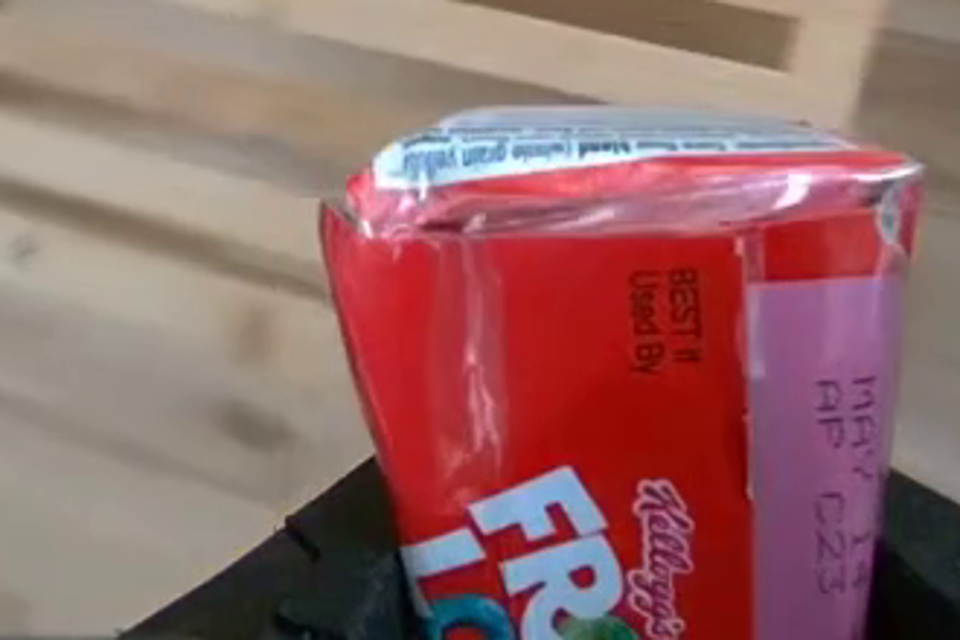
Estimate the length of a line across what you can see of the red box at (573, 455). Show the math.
Actual size ≈ 3.8 cm
Edges: (376, 455), (882, 455)
Size in pixels = 882 - 376 = 506 px
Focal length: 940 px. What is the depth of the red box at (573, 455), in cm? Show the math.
Depth = focal length · actual size / size in pixels = 940 · 3.8 / 506 = 7.1 cm
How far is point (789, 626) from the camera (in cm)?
7.0
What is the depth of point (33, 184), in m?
0.254
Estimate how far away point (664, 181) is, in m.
0.069
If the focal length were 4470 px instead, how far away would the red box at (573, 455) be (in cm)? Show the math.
Depth = focal length · actual size / size in pixels = 4470 · 3.8 / 506 = 33.6 cm
